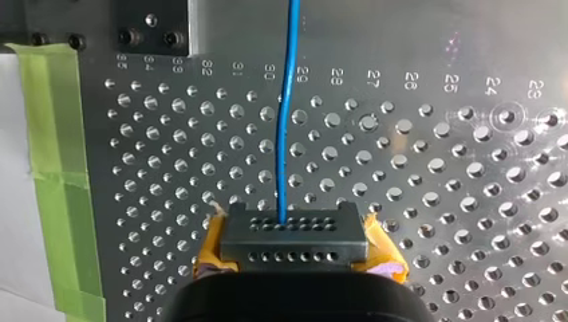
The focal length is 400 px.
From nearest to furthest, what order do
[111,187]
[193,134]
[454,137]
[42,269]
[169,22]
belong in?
[454,137] → [169,22] → [193,134] → [111,187] → [42,269]

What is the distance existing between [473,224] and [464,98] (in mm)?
72

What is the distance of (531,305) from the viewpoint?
23.5 centimetres

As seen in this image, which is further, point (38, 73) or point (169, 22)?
point (38, 73)

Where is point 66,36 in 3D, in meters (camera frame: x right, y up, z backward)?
(-0.145, 0.089, -0.267)

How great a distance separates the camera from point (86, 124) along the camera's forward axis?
28.2 cm

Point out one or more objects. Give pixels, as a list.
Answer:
- blue cable [283,134]

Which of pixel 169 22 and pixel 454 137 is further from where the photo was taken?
pixel 169 22

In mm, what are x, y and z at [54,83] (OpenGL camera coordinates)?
(-160, 61, -280)

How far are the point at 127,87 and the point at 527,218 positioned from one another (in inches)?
9.94

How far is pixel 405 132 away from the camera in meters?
0.226

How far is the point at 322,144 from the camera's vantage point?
24.1cm

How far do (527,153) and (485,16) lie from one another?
0.074 meters

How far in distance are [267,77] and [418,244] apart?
5.30 inches

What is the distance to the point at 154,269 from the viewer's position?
303mm

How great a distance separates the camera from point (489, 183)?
222 mm

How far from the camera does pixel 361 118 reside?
230 mm

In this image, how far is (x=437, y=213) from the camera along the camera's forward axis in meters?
0.234
